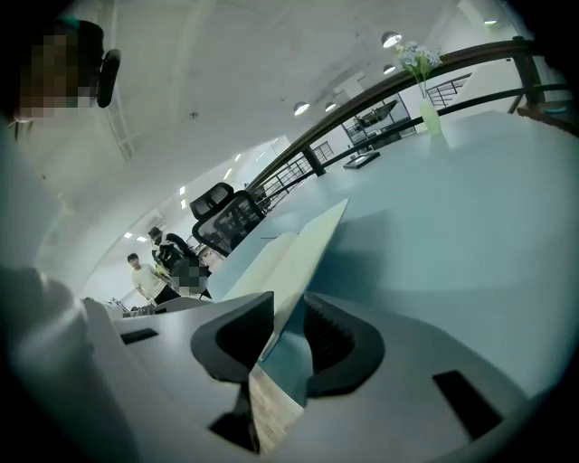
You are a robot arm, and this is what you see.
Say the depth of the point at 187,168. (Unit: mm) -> 2549 mm
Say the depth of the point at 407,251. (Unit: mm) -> 130 mm
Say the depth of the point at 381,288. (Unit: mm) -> 122 mm
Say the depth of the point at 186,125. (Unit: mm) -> 2058 mm
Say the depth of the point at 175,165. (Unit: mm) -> 2275 mm
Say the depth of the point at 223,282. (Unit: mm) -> 392 mm
